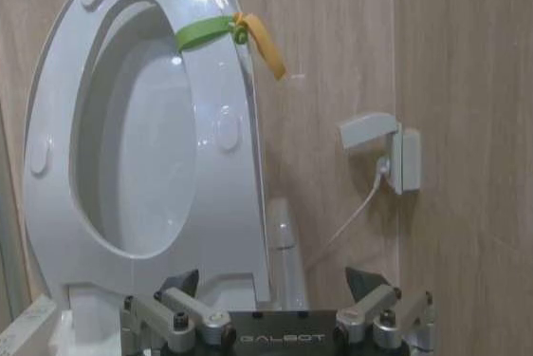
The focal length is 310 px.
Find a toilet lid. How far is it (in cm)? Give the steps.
Position in the image: (141, 175)
Endpoints: (25, 138), (255, 122)
Apparent span = sqrt((255 - 25)**2 + (138 - 122)**2) = 231 px
True span ~ 35.7 cm
Depth = focal length * true span / apparent span = 310 * 35.7 / 231 = 47.9 cm
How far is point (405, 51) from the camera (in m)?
0.673
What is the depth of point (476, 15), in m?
0.408
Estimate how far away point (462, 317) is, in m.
0.488
